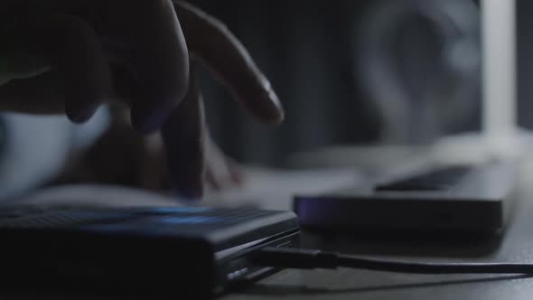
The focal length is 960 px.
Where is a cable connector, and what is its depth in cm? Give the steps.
Position in the image: (295, 258)
Edge pixels: (253, 256), (338, 261)
Size in pixels = √((338 − 253)² + (261 − 256)²) = 85 px
Physical size ≈ 3.0 cm
Depth = focal length × physical size ÷ size in pixels = 960 × 3.0 ÷ 85 = 33.9 cm
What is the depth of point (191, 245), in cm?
31.0
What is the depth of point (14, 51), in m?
0.372
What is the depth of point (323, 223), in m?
0.418
